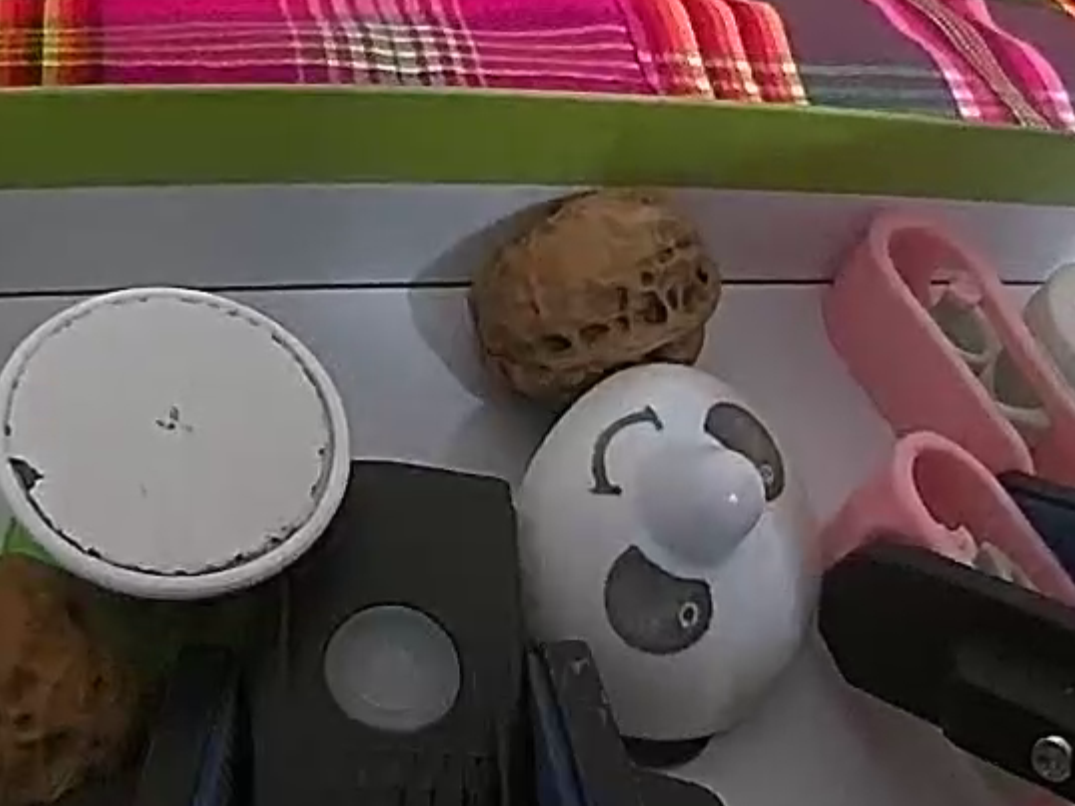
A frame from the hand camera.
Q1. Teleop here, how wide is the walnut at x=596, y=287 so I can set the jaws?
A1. 21 mm

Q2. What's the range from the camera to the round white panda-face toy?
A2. 127 mm

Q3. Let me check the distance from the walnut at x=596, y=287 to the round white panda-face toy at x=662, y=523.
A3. 30 mm

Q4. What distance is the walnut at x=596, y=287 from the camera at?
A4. 143 mm

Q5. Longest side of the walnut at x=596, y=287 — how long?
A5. 30 mm

